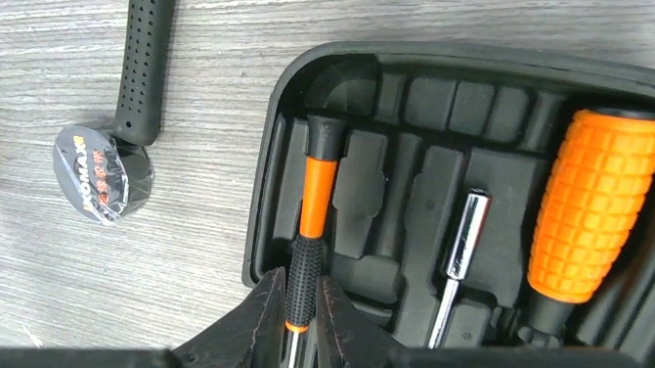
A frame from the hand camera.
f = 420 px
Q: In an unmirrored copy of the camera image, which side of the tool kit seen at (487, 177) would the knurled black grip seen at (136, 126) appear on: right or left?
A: Left
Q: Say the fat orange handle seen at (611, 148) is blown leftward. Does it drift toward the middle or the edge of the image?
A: The middle
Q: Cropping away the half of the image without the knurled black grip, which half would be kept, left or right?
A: Left
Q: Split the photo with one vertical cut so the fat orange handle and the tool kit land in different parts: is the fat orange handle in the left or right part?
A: Right
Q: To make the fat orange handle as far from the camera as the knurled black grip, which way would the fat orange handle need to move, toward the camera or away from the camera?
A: Away from the camera
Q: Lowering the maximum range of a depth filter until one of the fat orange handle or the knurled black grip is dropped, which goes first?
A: The knurled black grip
